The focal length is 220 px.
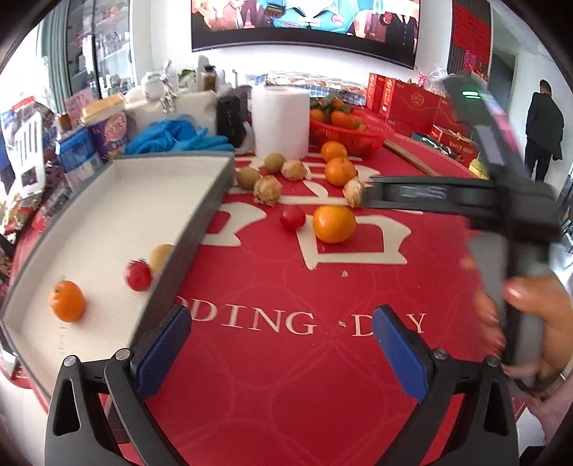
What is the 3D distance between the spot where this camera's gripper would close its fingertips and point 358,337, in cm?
6.0

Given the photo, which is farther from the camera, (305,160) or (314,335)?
(305,160)

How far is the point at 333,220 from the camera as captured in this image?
0.171 metres

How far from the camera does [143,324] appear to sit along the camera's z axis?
0.103 metres

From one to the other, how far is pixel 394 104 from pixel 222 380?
159.0 cm

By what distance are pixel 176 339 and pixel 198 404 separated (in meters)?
0.052

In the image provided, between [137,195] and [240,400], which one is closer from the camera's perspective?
[240,400]

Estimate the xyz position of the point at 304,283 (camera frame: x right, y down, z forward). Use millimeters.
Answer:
(17, 29, 164)

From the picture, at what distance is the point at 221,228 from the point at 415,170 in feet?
1.068

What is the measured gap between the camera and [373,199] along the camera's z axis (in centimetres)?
12.3

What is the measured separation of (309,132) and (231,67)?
5.833ft

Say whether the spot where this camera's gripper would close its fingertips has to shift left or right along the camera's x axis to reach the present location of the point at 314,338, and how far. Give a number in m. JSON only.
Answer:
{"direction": "right", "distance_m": 0.022}

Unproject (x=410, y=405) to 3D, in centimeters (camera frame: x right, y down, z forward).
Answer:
(8.6, 10.7, 9.7)

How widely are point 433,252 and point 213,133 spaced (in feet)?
1.087

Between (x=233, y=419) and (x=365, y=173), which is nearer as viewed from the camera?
(x=233, y=419)

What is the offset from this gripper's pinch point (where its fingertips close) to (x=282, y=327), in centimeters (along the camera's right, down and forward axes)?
(0.1, 2.0, 0.9)

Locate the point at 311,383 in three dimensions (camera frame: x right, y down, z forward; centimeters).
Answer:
(1.8, 8.4, 11.4)

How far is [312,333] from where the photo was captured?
5.38 inches

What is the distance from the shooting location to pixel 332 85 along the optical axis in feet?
4.072

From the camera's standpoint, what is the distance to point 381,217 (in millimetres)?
220

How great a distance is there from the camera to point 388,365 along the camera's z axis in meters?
0.119

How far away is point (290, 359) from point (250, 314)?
41 millimetres

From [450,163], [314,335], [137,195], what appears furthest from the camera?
[450,163]

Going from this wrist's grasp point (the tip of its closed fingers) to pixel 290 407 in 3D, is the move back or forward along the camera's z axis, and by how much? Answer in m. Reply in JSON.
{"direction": "back", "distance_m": 0.027}

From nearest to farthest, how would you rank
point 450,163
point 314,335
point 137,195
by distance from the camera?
point 314,335 < point 137,195 < point 450,163

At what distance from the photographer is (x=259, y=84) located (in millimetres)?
1266

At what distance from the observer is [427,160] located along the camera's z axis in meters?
0.355
